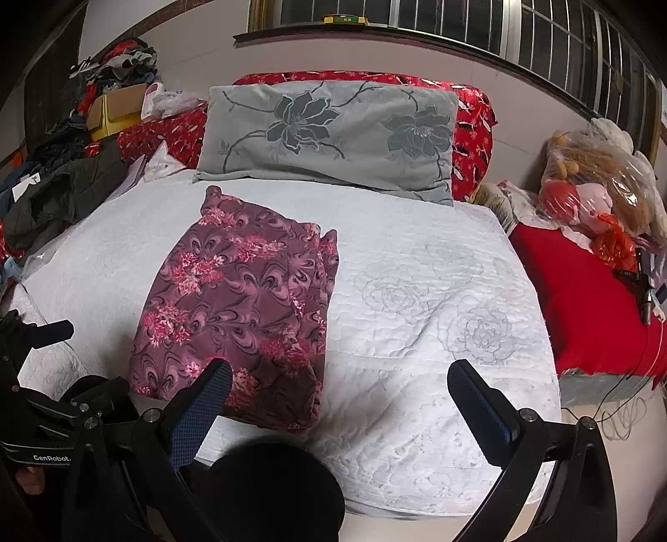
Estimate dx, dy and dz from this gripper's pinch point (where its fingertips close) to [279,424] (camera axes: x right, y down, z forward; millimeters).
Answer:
(-48, 77, 53)

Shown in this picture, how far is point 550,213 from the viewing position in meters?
0.552

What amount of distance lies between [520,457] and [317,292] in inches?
9.36

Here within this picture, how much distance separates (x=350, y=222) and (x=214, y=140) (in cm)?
41.8

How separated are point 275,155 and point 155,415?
56.2cm

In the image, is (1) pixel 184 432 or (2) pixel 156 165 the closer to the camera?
(1) pixel 184 432

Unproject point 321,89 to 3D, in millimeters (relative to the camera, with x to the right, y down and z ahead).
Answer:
(-37, -455, 467)

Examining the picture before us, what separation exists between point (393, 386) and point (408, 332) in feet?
0.214

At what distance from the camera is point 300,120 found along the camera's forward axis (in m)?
0.480

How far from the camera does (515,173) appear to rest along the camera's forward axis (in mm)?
737

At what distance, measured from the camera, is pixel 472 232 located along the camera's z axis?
43.3cm

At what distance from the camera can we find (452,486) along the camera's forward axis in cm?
17.0

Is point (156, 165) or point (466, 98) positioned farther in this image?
point (156, 165)

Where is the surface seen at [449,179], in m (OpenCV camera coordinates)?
(0.259, -0.245, 0.517)

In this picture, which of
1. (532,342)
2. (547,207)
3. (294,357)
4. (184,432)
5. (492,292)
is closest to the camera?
(184,432)

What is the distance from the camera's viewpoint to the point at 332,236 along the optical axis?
1.077 ft

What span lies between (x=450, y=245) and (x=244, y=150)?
0.487 m

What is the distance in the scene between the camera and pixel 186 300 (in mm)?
236

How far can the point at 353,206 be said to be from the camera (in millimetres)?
470

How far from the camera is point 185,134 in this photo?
0.621m

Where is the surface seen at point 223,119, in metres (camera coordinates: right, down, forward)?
(-0.278, -0.403, 0.482)

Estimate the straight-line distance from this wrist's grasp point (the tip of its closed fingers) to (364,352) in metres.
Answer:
0.127

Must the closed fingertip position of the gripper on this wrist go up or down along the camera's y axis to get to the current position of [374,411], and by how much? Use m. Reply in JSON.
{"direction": "down", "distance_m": 0.080}

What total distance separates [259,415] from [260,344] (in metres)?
0.061

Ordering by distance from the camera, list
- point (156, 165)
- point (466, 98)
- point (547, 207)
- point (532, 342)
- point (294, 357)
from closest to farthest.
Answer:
1. point (294, 357)
2. point (532, 342)
3. point (466, 98)
4. point (547, 207)
5. point (156, 165)

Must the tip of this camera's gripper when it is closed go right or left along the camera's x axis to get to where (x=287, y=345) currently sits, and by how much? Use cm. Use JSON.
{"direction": "left", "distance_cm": 4.3}
